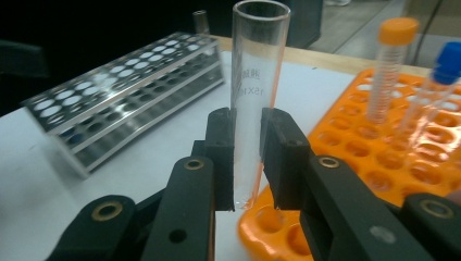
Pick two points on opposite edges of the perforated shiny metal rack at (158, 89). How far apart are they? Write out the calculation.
Actual size ~ 22.5 cm
Opposite edges: (55, 139), (202, 37)
Size in the image = sqrt((202 - 55)**2 + (139 - 37)**2) = 179 px
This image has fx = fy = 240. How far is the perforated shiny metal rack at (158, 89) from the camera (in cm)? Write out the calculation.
Depth = focal length * actual size / size in the image = 240 * 22.5 / 179 = 30.2 cm
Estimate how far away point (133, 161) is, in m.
0.284
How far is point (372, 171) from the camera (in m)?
0.170
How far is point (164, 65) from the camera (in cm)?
30.4
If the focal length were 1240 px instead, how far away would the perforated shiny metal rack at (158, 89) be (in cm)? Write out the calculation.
Depth = focal length * actual size / size in the image = 1240 * 22.5 / 179 = 155.9 cm
